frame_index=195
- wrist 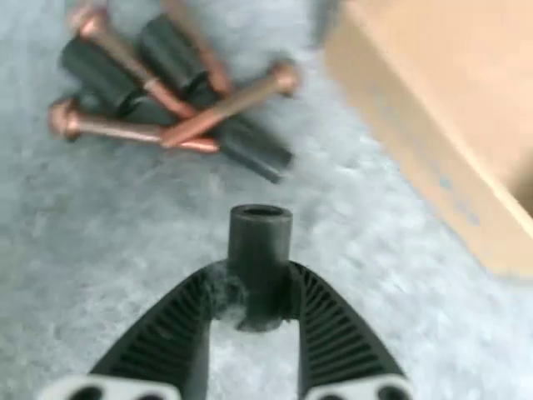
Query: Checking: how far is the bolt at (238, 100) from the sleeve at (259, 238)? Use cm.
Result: 9.4
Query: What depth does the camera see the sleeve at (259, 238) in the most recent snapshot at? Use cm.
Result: 11.0
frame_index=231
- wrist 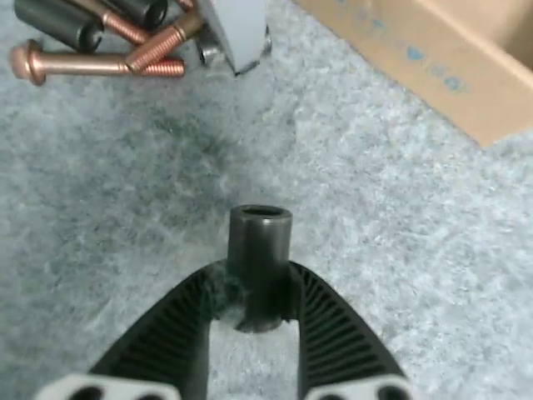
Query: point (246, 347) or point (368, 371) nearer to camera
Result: point (368, 371)
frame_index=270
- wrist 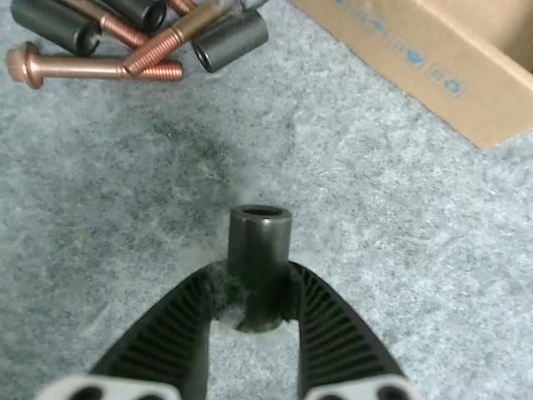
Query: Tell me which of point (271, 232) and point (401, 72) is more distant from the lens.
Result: point (401, 72)
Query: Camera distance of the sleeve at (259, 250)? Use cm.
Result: 11.1
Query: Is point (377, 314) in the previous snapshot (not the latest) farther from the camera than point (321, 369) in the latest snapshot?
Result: yes
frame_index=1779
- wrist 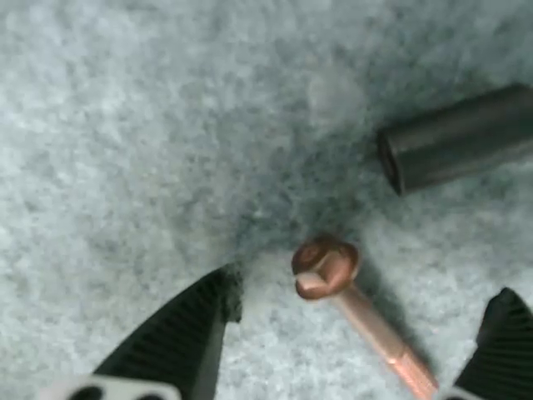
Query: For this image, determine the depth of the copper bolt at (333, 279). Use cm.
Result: 9.8
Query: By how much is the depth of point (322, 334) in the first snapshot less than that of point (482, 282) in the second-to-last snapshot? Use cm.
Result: 9.9
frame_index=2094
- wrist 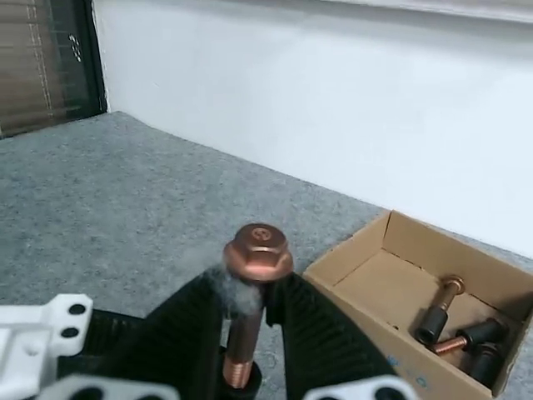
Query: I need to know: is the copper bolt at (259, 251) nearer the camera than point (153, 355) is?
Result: no
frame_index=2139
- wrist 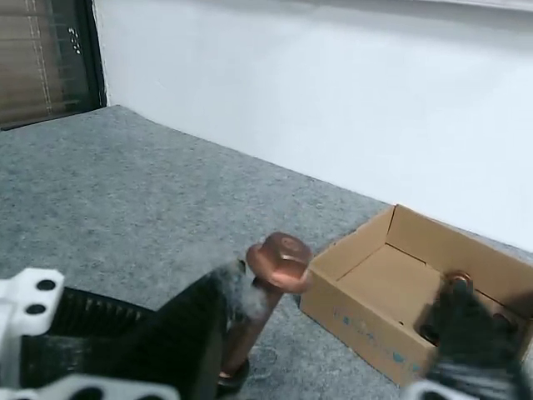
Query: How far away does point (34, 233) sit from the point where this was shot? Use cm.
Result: 43.6
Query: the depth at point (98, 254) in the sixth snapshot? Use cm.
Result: 41.9
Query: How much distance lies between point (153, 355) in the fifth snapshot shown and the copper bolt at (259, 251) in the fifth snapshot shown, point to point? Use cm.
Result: 3.9
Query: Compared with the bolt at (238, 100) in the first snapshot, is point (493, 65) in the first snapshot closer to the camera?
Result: no
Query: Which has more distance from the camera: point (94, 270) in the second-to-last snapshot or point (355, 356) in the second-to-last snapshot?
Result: point (94, 270) in the second-to-last snapshot
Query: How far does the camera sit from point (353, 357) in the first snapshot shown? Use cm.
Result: 8.6
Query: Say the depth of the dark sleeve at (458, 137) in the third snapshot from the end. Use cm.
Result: 8.6
